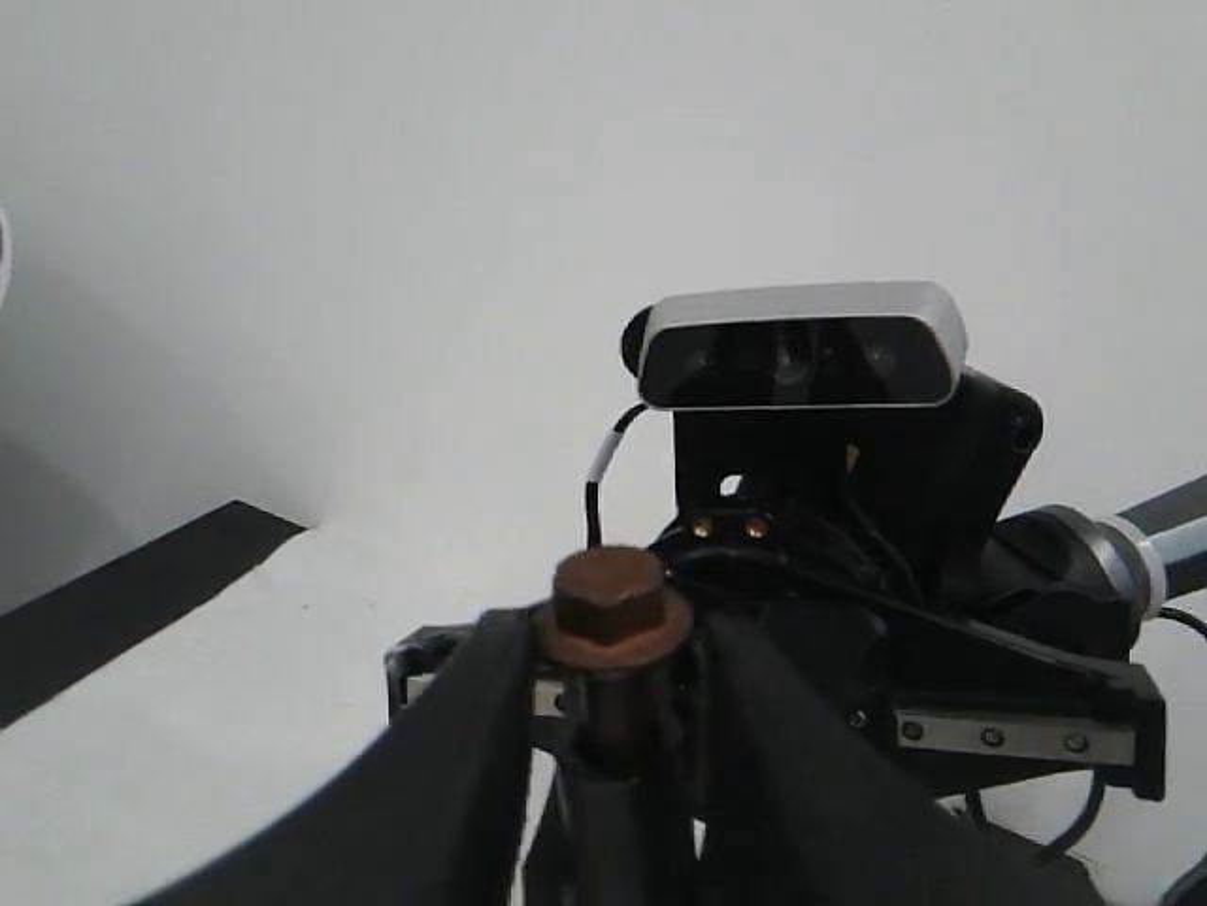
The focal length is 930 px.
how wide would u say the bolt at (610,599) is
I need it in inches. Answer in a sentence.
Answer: The bolt at (610,599) has a width of 0.5 inches.
